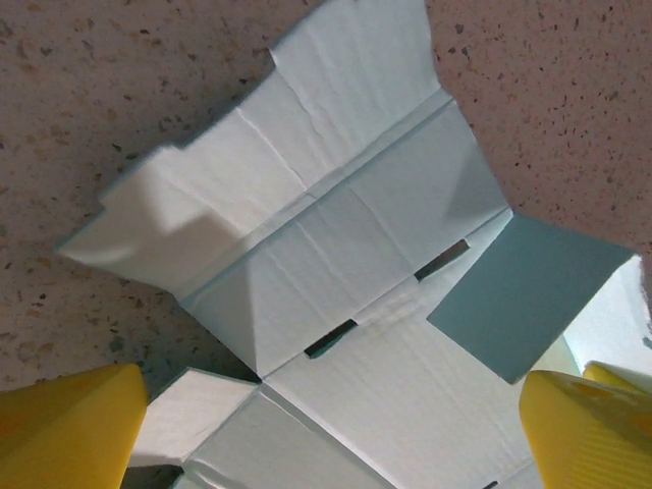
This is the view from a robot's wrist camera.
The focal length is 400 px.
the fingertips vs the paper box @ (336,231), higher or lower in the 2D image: lower
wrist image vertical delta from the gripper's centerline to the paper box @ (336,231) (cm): 2.0 up
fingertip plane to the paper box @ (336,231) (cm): 4.4
